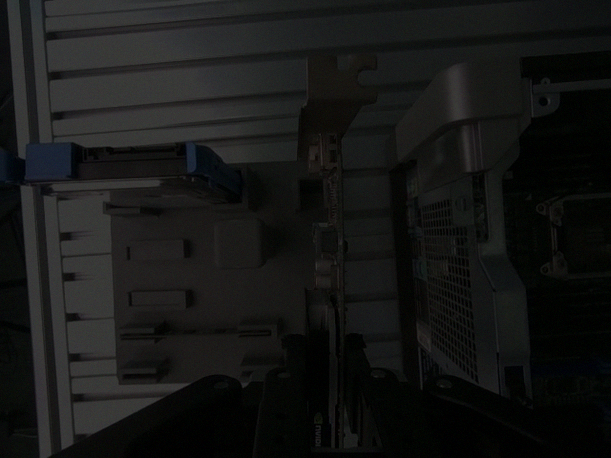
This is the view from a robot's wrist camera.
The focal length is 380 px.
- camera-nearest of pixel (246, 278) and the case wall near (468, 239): case wall near (468, 239)
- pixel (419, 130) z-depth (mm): 247
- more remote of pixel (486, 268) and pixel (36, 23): pixel (36, 23)
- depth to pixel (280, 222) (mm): 358
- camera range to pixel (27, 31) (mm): 373
